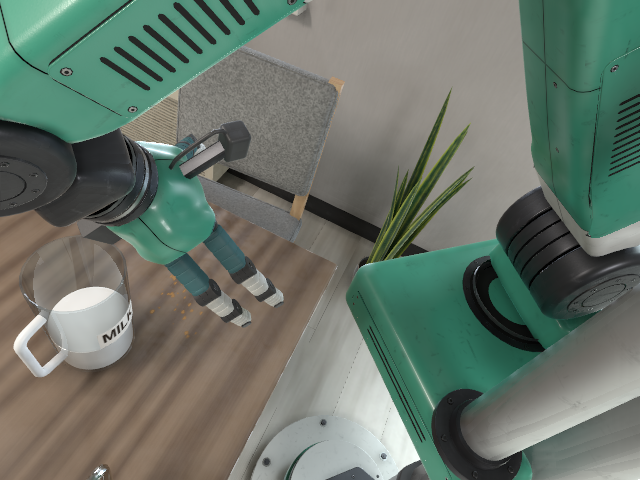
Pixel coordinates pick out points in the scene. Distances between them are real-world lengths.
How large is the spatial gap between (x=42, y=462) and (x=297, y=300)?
0.456m

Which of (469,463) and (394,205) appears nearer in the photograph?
(469,463)

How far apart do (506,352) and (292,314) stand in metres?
0.420

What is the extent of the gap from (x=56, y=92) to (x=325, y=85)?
95.9 centimetres

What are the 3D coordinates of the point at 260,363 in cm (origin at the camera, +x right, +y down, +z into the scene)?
(-10.2, 21.2, 74.5)

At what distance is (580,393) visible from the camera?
0.285 meters

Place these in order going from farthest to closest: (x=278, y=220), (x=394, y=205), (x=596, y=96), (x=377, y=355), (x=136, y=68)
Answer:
(x=394, y=205) → (x=278, y=220) → (x=377, y=355) → (x=596, y=96) → (x=136, y=68)

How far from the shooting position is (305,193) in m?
1.275

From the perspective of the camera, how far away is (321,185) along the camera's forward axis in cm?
192.7

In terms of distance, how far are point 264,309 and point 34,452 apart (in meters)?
0.394

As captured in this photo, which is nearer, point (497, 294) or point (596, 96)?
point (596, 96)

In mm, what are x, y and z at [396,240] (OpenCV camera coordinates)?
(281, 2, 1595)

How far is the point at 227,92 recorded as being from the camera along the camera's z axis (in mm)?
1137

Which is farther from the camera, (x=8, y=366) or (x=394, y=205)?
(x=394, y=205)

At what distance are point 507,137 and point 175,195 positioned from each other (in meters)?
1.409

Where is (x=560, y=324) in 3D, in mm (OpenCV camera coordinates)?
(264, 93, 477)

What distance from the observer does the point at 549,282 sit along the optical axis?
424 mm

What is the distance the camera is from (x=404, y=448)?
1460mm

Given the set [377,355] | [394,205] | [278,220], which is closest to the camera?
[377,355]

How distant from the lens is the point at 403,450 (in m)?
1.455

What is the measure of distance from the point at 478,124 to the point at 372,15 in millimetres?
499

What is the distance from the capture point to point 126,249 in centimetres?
82.5

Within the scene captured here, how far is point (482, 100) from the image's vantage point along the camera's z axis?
4.649 ft
